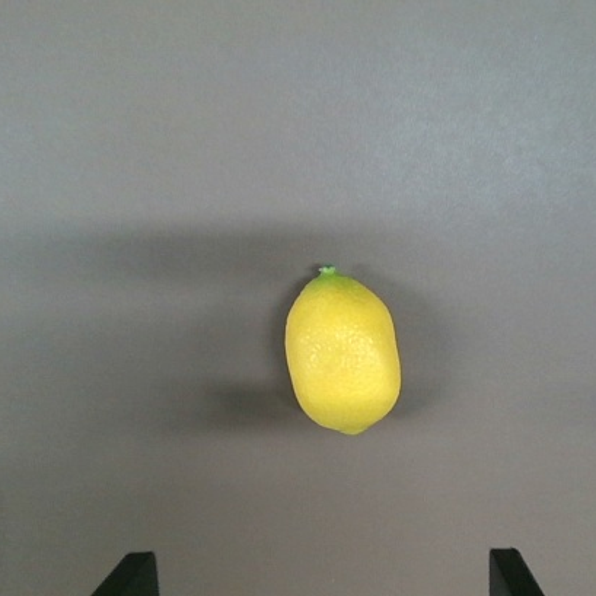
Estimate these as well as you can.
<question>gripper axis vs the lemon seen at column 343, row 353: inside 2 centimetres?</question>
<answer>No.</answer>
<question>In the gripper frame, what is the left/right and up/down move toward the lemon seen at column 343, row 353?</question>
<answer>0.3 centimetres right, 4.5 centimetres up.</answer>
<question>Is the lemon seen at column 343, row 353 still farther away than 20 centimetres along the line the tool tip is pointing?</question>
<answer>No.</answer>
